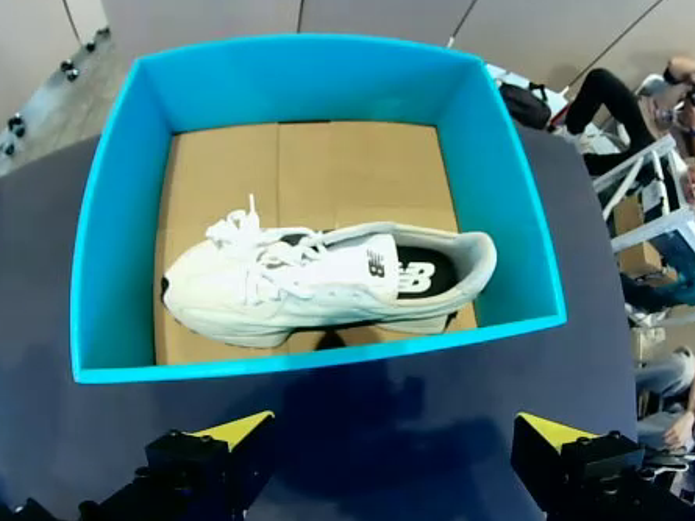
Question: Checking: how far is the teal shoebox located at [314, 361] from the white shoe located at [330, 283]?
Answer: 0.062 m.

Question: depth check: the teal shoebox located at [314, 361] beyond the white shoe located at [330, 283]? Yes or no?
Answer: No.

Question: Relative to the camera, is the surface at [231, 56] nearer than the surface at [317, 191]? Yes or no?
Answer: Yes.

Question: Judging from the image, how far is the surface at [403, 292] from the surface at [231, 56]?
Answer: 0.297 m.

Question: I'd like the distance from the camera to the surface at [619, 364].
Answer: 0.364 m.

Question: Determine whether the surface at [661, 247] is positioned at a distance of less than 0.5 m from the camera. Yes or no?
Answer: No.

